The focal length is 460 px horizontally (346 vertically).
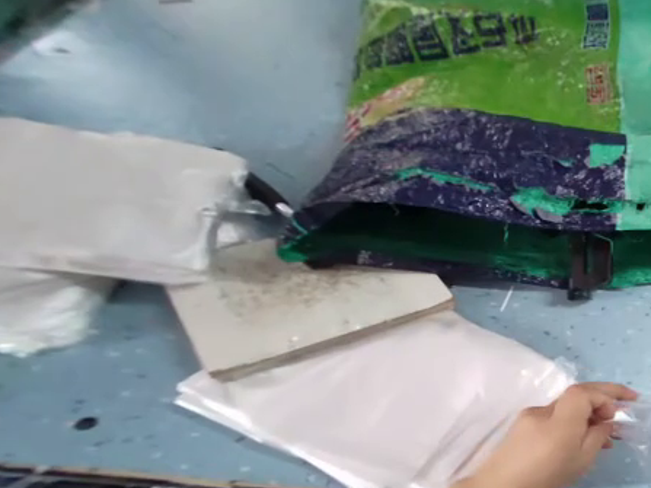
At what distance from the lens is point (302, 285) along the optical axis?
1.760ft

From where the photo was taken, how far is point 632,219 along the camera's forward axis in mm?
379

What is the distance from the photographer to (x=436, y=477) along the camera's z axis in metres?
0.380

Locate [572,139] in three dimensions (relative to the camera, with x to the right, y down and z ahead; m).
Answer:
(0.173, -0.131, 0.403)

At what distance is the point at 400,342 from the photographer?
464 mm

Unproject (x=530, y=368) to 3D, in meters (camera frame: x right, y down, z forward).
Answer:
(0.139, 0.138, 0.407)

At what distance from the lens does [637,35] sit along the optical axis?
50.0cm

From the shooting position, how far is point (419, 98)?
21.47 inches

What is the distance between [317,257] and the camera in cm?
52.1

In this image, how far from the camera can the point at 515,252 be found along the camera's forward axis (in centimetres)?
50.1

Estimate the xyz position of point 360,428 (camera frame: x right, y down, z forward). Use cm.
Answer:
(0.5, 19.3, 42.6)

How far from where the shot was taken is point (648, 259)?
467 millimetres
